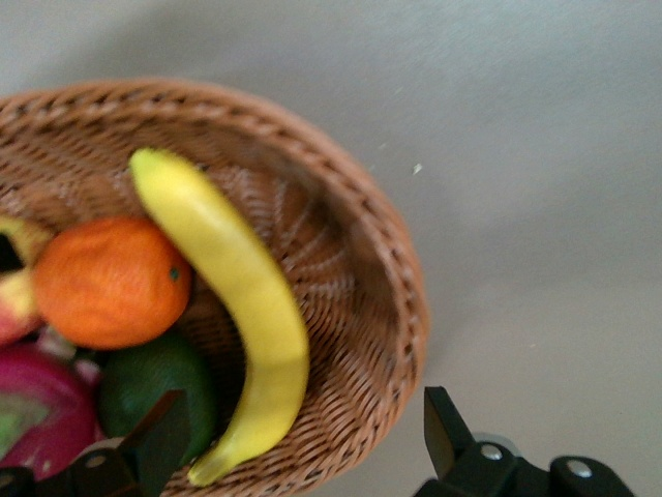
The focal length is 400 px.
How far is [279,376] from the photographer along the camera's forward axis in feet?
0.731

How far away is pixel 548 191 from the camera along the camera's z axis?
0.242 m

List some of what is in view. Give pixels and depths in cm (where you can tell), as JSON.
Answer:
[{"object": "long curved yellow banana", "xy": [233, 300], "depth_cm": 21.3}, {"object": "magenta dragon fruit", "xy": [36, 404], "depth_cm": 20.8}, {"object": "dark green fruit", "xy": [155, 388]}]

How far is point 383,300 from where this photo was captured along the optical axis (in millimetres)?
217

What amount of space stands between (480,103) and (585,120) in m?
0.062

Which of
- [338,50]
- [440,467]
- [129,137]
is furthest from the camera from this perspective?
[338,50]

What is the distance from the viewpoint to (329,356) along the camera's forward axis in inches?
10.40

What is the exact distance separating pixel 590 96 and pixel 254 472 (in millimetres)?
294

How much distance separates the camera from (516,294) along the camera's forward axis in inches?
10.35

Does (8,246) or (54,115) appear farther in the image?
(8,246)

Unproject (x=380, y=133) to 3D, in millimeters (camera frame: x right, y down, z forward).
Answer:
(27, -69, 235)

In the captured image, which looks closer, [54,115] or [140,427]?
[140,427]

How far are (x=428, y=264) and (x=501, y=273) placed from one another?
48 millimetres

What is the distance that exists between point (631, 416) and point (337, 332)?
8.93 inches

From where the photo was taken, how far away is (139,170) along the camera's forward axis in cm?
19.7

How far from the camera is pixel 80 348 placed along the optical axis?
24.1cm

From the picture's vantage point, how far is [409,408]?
0.959 ft

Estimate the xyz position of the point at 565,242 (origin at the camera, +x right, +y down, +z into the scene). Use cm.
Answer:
(14.6, -0.5, 25.1)
